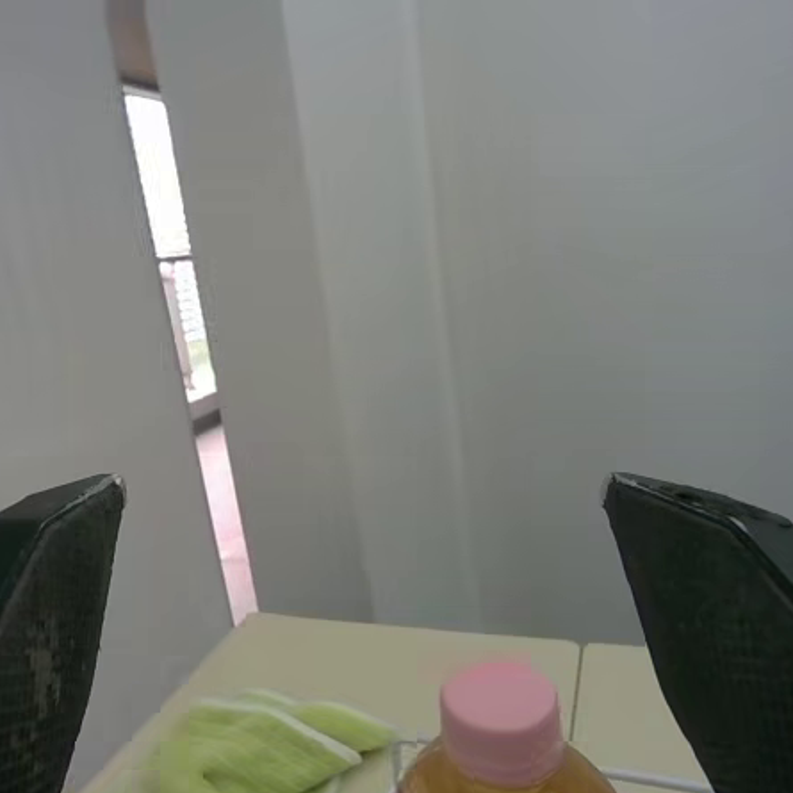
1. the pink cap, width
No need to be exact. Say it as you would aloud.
One inch.
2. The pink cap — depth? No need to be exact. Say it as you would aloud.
Seven inches.
